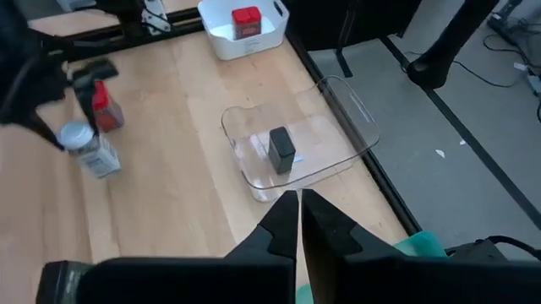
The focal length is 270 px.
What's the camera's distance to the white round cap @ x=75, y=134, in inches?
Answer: Around 15 inches
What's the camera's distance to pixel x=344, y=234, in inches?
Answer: Around 3 inches
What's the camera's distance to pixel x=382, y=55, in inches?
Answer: Around 75 inches
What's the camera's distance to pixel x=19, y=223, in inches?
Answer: Around 19 inches
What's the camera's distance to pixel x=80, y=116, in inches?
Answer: Around 23 inches
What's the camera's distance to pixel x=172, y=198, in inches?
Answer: Around 20 inches
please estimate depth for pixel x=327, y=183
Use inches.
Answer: Around 22 inches
